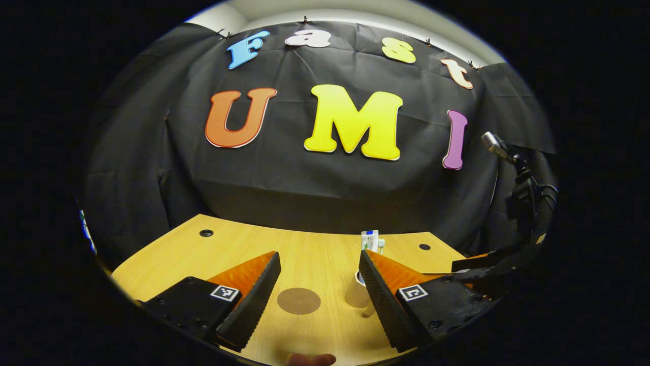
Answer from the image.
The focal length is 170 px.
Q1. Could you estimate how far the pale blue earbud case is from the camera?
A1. I can't see the pale blue earbud case here.

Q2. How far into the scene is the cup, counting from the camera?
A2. 26.1 cm

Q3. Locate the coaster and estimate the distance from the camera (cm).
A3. column 299, row 300, 27.4 cm

